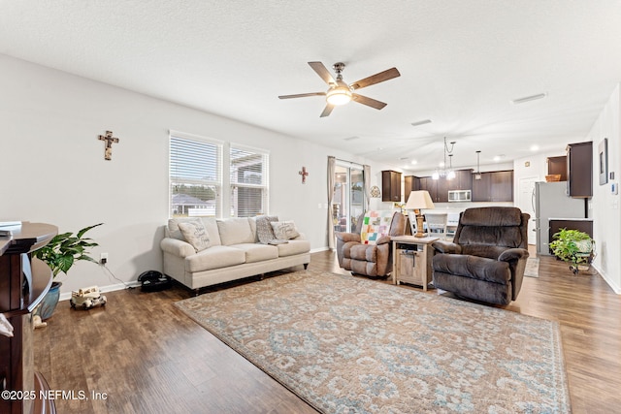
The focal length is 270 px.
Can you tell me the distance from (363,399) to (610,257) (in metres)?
4.55

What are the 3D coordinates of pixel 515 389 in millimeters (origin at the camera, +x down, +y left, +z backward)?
(1086, -1222, -1632)

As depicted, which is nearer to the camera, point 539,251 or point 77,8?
point 77,8

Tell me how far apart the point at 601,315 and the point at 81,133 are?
19.7ft

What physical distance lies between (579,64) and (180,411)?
4.65 m

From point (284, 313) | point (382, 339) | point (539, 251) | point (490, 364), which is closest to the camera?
point (490, 364)

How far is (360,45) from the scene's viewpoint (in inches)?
104

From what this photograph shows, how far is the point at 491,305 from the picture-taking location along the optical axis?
3004 millimetres

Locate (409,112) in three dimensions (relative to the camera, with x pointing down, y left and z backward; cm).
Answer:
(-153, -161, -445)

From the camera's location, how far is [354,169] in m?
7.78

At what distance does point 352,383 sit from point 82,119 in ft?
13.4

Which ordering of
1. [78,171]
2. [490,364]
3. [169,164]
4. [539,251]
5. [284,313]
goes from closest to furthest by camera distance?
[490,364], [284,313], [78,171], [169,164], [539,251]

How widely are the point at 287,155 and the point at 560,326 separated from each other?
4.81 m

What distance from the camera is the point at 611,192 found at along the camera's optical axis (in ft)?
12.3

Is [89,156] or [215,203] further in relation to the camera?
[215,203]

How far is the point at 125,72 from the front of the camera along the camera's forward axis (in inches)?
125

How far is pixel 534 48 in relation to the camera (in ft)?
8.71

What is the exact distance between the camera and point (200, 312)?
2799 millimetres

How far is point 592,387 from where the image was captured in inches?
65.0

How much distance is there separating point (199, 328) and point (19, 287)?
1.87 m

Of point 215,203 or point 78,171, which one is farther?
point 215,203

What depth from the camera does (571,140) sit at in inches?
238

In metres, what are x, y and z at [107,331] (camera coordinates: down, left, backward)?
(1.08, 1.77, -2.39)
